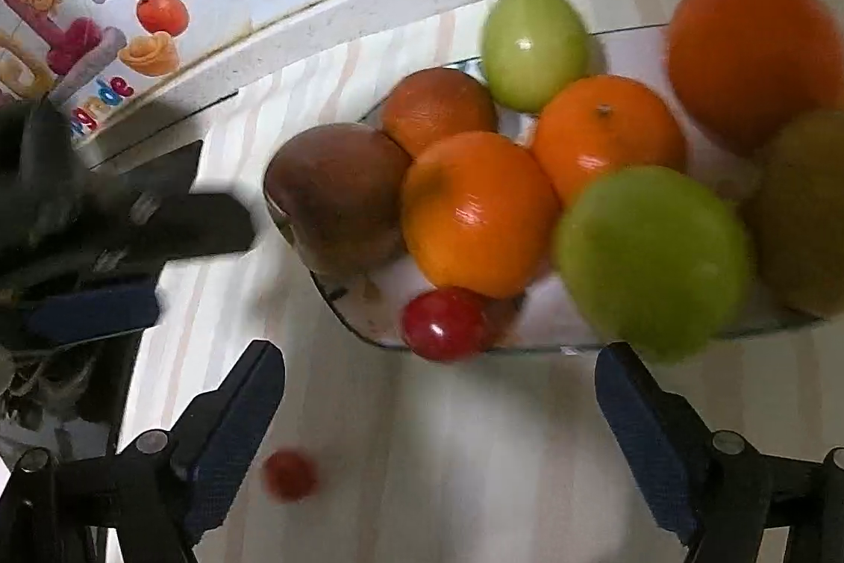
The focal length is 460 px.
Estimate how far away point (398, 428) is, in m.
0.188
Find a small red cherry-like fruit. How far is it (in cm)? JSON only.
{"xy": [445, 322], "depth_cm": 14.9}
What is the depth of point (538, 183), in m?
0.157
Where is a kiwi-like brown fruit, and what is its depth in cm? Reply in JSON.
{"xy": [833, 213], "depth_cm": 8.6}
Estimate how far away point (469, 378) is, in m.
0.186
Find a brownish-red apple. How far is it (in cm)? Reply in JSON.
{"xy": [337, 201], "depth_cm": 17.4}
